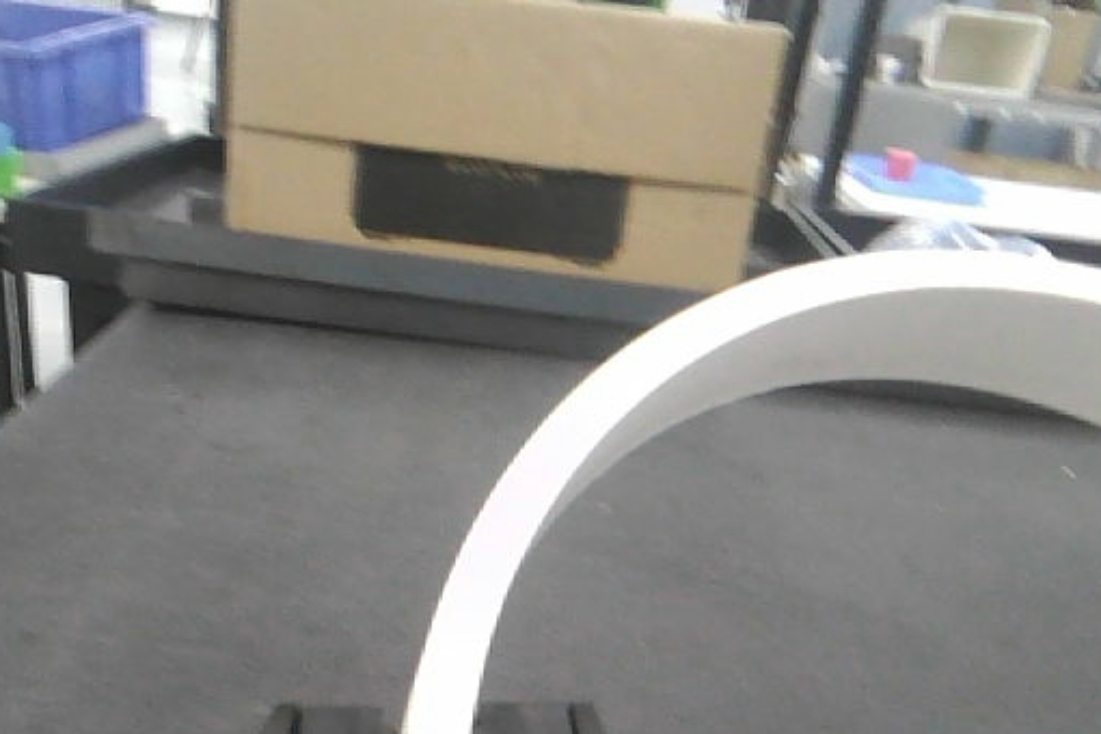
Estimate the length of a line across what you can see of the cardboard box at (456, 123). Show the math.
Real size ≈ 44.6 cm
Edge pixels: (231, 96), (763, 160)
Size in the image = sqrt((763 - 231)^2 + (160 - 96)^2) = 536 px
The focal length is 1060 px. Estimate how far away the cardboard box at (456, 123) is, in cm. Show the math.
Depth = focal length * real size / size in the image = 1060 * 44.6 / 536 = 88.2 cm
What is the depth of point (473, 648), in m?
0.111
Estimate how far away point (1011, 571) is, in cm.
68.8
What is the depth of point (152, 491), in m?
0.667
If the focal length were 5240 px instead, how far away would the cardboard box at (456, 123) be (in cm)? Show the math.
Depth = focal length * real size / size in the image = 5240 * 44.6 / 536 = 436.0 cm
